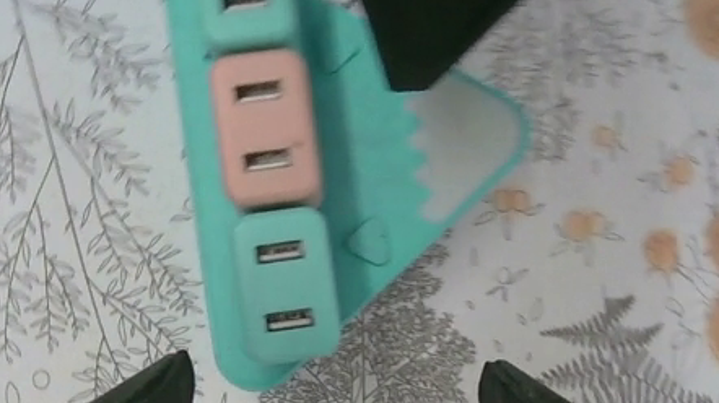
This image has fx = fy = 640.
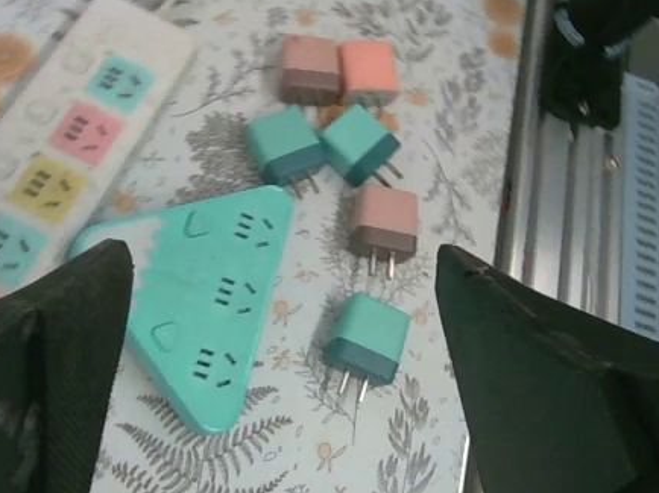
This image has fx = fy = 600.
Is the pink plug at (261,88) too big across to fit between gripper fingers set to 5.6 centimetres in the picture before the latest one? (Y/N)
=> N.
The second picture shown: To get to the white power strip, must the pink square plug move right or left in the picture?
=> left
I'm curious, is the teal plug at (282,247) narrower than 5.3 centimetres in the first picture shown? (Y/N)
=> Y.
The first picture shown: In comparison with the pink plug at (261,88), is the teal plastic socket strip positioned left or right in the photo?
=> right
